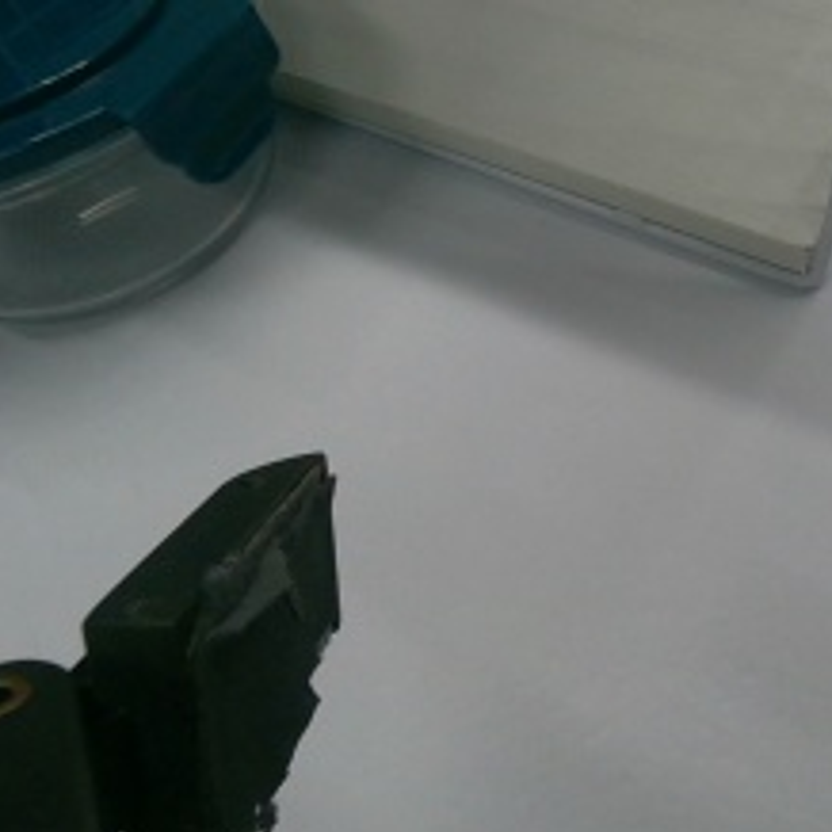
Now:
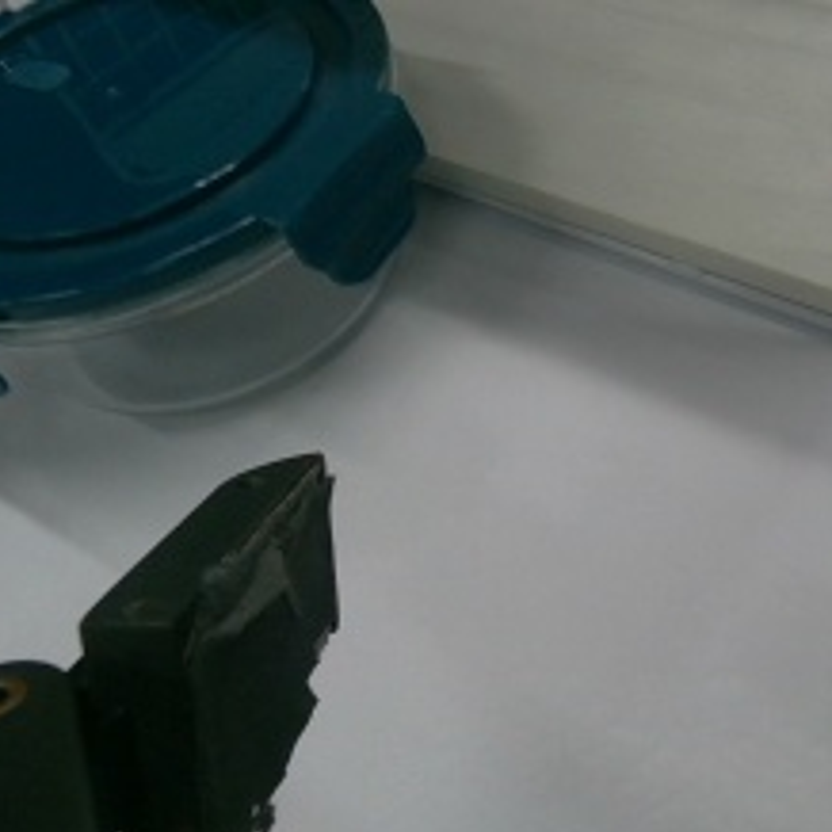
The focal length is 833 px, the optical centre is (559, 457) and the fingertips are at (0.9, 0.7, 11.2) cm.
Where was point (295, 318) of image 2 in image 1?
[160, 228]
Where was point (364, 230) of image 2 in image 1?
[217, 130]
